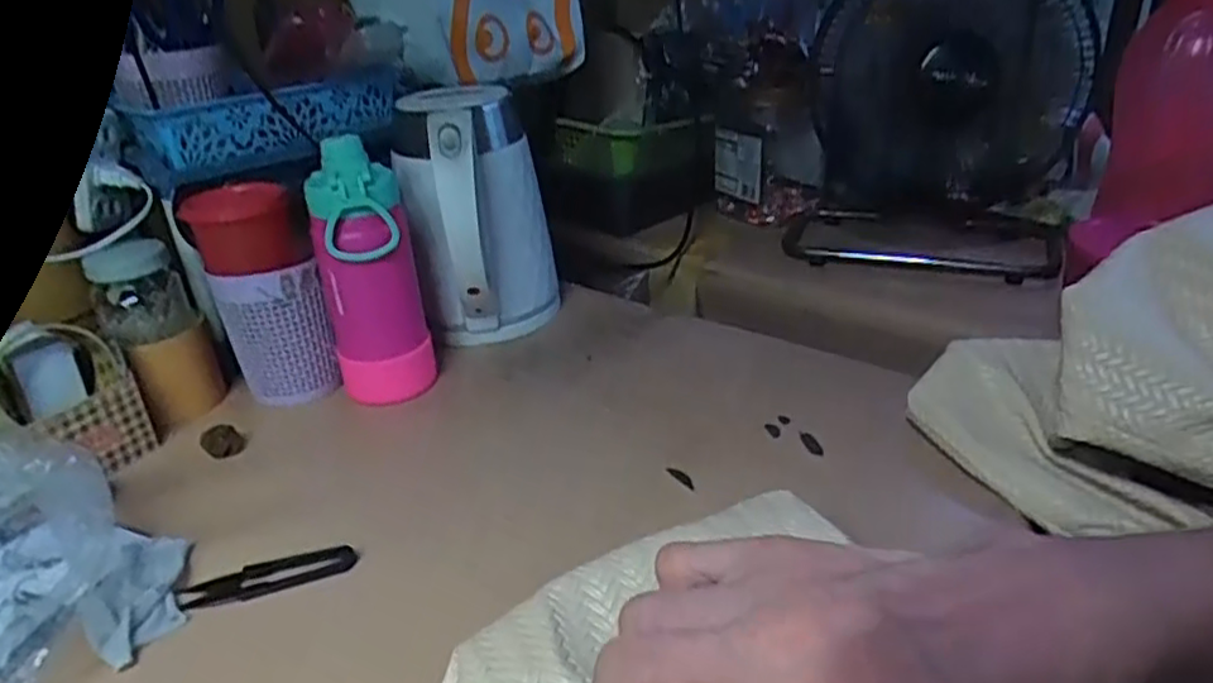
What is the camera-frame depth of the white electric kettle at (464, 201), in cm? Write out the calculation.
Edges: (444, 87), (506, 341)
Real size parallel to the image plane ≈ 23.7 cm
Size in the image = √((506 − 444)² + (341 − 87)²) = 261 px
Focal length ≈ 810 px
Distance = focal length × real size / size in the image = 810 × 23.7 / 261 = 73.6 cm
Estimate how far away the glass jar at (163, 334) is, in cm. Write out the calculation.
Edges: (111, 245), (201, 416)
Real size parallel to the image plane ≈ 15.4 cm
Size in the image = √((201 − 111)² + (416 − 245)²) = 193 px
Distance = focal length × real size / size in the image = 810 × 15.4 / 193 = 64.6 cm
